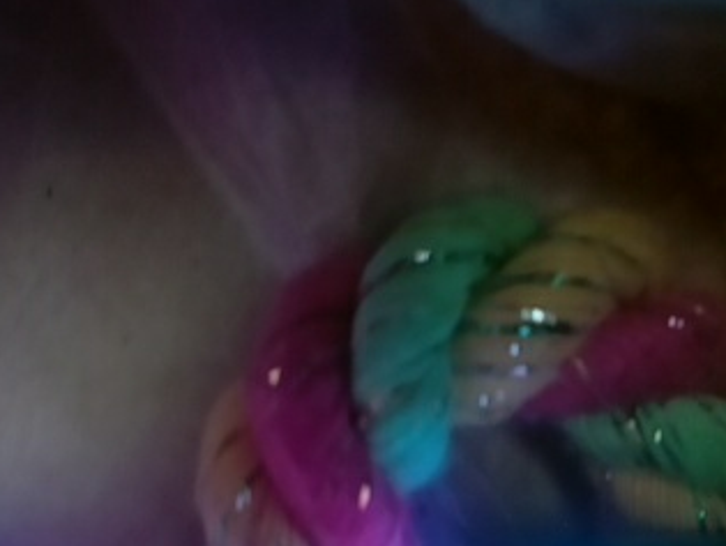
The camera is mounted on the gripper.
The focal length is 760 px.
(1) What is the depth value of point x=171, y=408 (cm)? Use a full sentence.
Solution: The depth of point x=171, y=408 is 6.3 cm.
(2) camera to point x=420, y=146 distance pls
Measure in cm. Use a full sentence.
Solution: The distance from the camera to point x=420, y=146 is 7.0 cm.
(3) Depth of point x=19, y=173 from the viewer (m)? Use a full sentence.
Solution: From the viewpoint of this photo, point x=19, y=173 is 0.061 m away.
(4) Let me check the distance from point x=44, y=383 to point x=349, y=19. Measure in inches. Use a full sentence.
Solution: The vector from point x=44, y=383 to point x=349, y=19 has a length of 1.6 in.
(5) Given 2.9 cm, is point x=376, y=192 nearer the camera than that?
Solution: no
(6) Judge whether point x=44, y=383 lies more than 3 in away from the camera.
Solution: no
